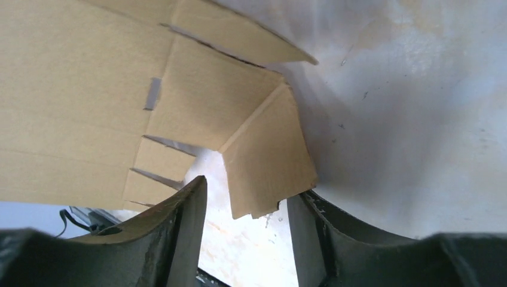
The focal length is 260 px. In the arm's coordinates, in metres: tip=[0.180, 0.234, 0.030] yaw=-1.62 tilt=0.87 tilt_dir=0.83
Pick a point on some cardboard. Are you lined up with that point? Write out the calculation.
Cardboard: at (90, 50)
Where the gripper would land, going straight down: (251, 178)
Gap right in the picture ≈ -0.065 m
Gap up in the picture ≈ 0.070 m
Picture right, in the arm's axes = (cos(yaw), sin(yaw)) = (cos(-1.62), sin(-1.62)) = (-0.049, -0.999)
Picture up, in the arm's axes = (-sin(yaw), cos(yaw)) = (0.999, -0.049)
Move = gap right × picture right + gap up × picture up = -0.065 × (-0.049, -0.999) + 0.070 × (0.999, -0.049) = (0.073, 0.062) m
New position = tip + move = (0.180, 0.234) + (0.073, 0.062) = (0.253, 0.296) m
Length of the move = √(0.073² + 0.062²) = 0.096 m
Lined up (within 0.02 m)? 0.096 ≥ 0.02, so no
